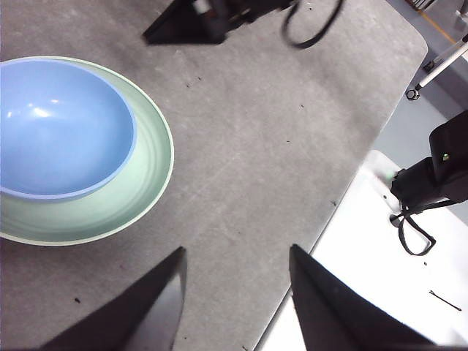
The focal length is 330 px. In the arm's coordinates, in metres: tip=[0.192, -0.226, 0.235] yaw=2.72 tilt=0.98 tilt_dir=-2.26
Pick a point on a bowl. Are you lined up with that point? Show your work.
Bowl: at (61, 124)
Spot straight below the gripper: (154, 334)
Gap right in the image ≈ -0.114 m
Gap up in the image ≈ 0.171 m
Image right, in the arm's axes = (cos(yaw), sin(yaw)) = (cos(2.72), sin(2.72)) = (-0.912, 0.409)
Image up, in the arm's axes = (-sin(yaw), cos(yaw)) = (-0.409, -0.912)
Move = gap right × image right + gap up × image up = -0.114 × (-0.912, 0.409) + 0.171 × (-0.409, -0.912) = (0.034, -0.203) m
Goal = tip + move = (0.192, -0.226) + (0.034, -0.203) = (0.226, -0.429) m
Length of the move = √(0.034² + (-0.203)²) = 0.206 m
Lined up (within 0.02 m)? 0.206 ≥ 0.02, so no
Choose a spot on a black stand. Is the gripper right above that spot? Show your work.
Black stand: at (431, 180)
Spot straight below the gripper: (154, 334)
Gap right in the image ≈ 0.329 m
Gap up in the image ≈ 0.191 m
Image right, in the arm's axes = (cos(yaw), sin(yaw)) = (cos(2.72), sin(2.72)) = (-0.912, 0.409)
Image up, in the arm's axes = (-sin(yaw), cos(yaw)) = (-0.409, -0.912)
Move = gap right × image right + gap up × image up = 0.329 × (-0.912, 0.409) + 0.191 × (-0.409, -0.912) = (-0.378, -0.040) m
Goal = tip + move = (0.192, -0.226) + (-0.378, -0.040) = (-0.186, -0.266) m
Length of the move = √((-0.378)² + (-0.040)²) = 0.380 m
Lined up (within 0.02 m)? 0.380 ≥ 0.02, so no
